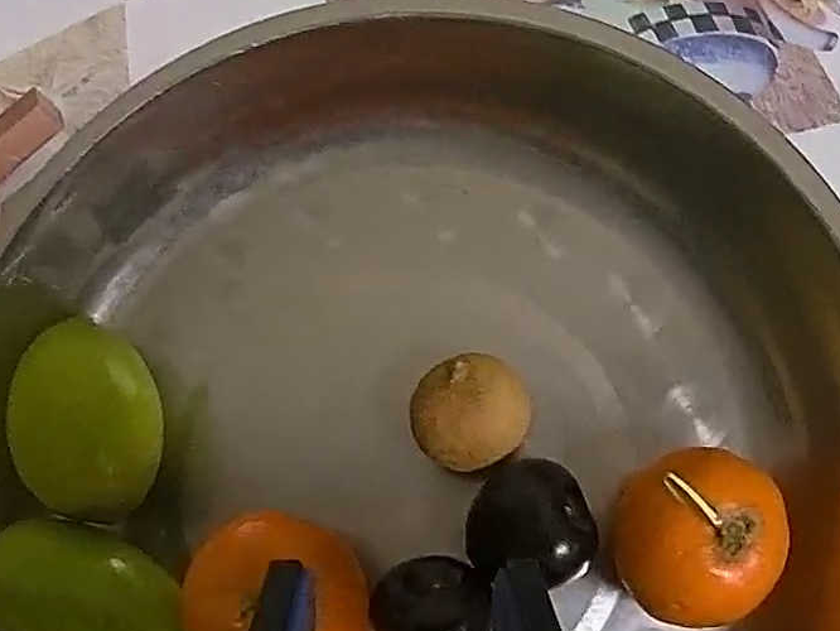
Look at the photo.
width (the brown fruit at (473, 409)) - 0.025 m
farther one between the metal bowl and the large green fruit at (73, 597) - The metal bowl
